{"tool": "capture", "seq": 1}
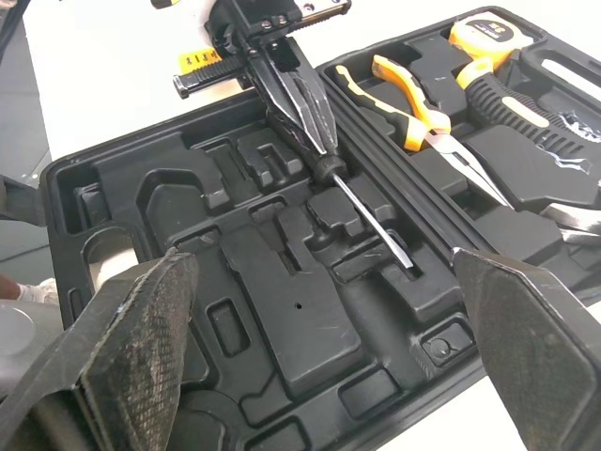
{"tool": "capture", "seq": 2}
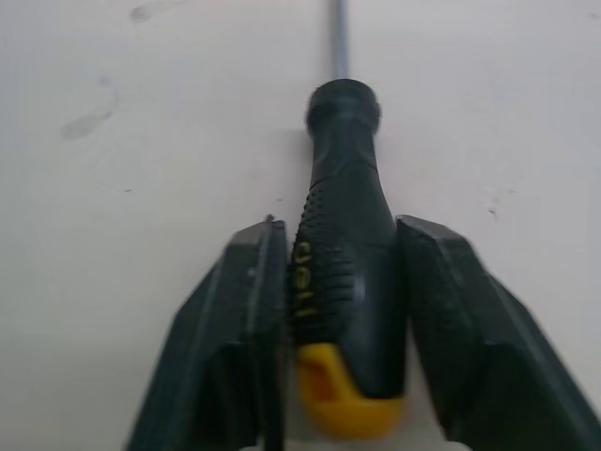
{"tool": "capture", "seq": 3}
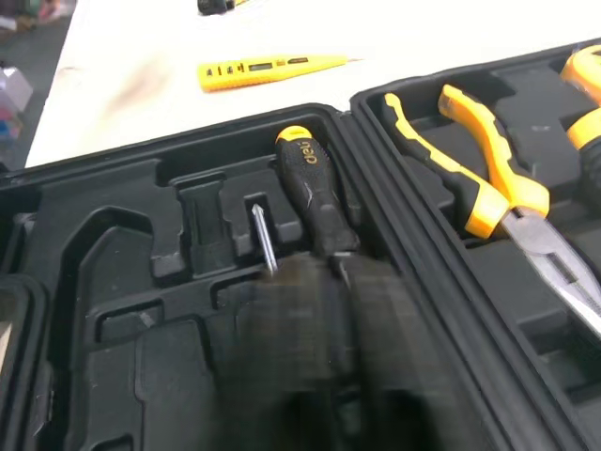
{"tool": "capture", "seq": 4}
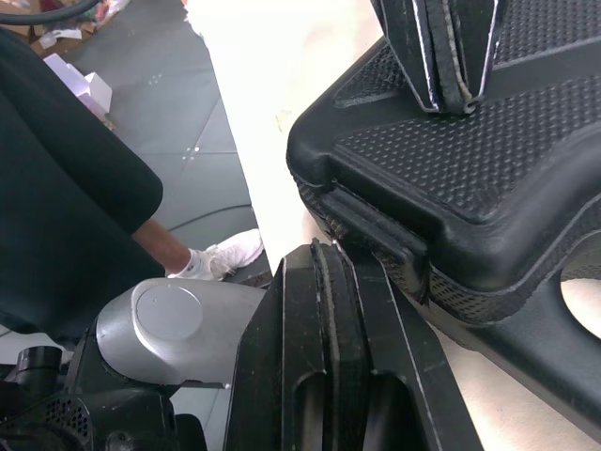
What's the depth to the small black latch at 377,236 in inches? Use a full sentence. From the lens, the small black latch at 377,236 is about 3.0 inches away.
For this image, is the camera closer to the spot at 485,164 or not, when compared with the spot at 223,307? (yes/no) Yes.
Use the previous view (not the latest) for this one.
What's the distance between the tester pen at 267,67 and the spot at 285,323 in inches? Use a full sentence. Between the tester pen at 267,67 and the spot at 285,323, the distance is 9.3 inches.
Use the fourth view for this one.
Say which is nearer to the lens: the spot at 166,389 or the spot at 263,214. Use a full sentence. Between the spot at 166,389 and the spot at 263,214, the one more in the foreground is the spot at 263,214.
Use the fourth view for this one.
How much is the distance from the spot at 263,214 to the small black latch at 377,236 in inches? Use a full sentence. A straight line from the spot at 263,214 to the small black latch at 377,236 would be 3.2 inches long.
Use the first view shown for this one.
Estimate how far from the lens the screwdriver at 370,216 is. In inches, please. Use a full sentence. Looking through the camera, the screwdriver at 370,216 is about 8.1 inches away.
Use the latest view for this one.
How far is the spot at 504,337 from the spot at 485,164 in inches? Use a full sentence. The vector from the spot at 504,337 to the spot at 485,164 has a length of 1.4 inches.
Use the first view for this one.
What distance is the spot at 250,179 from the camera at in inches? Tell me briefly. The depth at the spot at 250,179 is 9.3 inches.
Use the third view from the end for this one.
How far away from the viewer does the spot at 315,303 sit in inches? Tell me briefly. The spot at 315,303 is at a depth of 3.0 inches.
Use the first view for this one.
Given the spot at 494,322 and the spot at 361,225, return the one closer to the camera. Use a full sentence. Depth-wise, of the spot at 494,322 and the spot at 361,225, the nearer is the spot at 494,322.
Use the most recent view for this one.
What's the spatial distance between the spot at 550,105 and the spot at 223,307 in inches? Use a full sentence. The vector from the spot at 550,105 to the spot at 223,307 has a length of 13.7 inches.
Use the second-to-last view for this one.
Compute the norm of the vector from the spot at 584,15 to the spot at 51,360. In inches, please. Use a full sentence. The straight-line distance between the spot at 584,15 and the spot at 51,360 is 15.6 inches.
